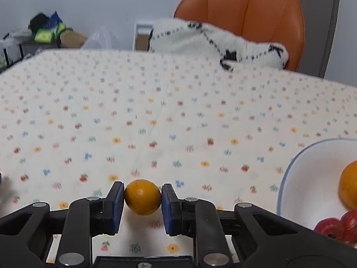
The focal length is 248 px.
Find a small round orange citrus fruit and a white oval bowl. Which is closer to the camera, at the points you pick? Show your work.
Small round orange citrus fruit: pixel (143, 196), depth ≈ 13.3 cm
White oval bowl: pixel (299, 175), depth ≈ 15.4 cm
Depths: 13.3 < 15.4
Answer: small round orange citrus fruit
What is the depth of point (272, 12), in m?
0.676
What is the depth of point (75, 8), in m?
1.653
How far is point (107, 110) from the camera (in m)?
0.293
